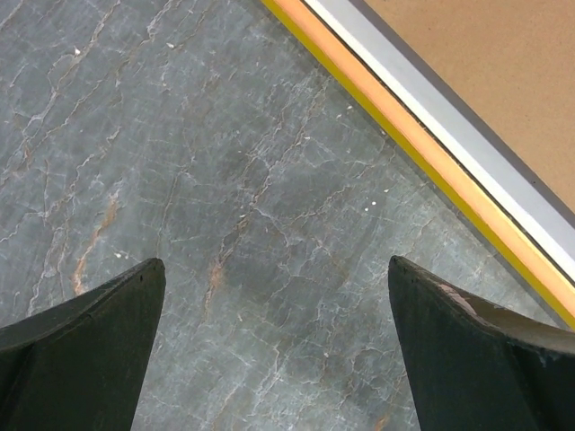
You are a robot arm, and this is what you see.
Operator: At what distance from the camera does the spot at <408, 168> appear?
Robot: 30.1 centimeters.
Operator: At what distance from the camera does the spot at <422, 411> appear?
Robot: 11.5 centimeters.
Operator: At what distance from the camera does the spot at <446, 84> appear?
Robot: 30.1 centimeters.
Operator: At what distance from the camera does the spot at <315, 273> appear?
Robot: 30.0 centimeters.
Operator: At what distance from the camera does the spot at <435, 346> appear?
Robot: 10.4 centimeters.
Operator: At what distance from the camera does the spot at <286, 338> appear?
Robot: 29.9 centimeters.
